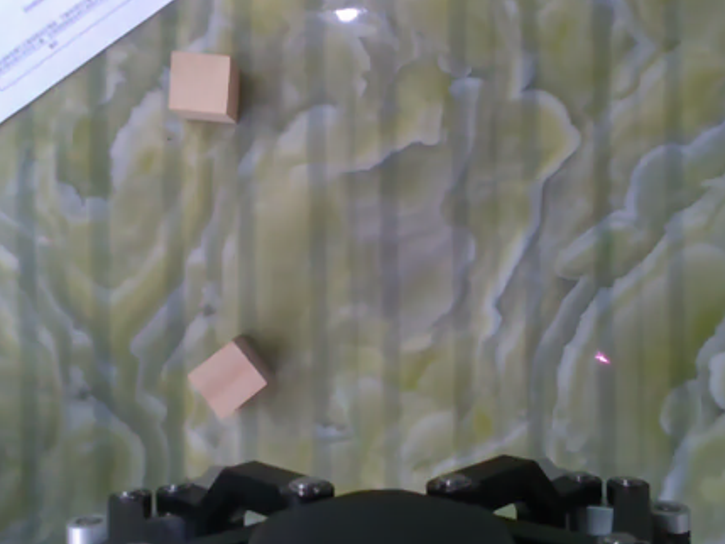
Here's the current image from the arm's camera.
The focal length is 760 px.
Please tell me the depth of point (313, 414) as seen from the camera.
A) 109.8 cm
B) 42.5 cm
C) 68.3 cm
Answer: B)
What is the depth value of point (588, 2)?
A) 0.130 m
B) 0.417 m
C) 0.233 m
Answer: B)
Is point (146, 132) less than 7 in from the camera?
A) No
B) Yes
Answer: A)
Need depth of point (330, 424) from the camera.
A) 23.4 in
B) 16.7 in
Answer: B)
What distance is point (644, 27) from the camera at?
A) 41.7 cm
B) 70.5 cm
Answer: A)
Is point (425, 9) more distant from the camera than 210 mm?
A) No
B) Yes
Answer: B)
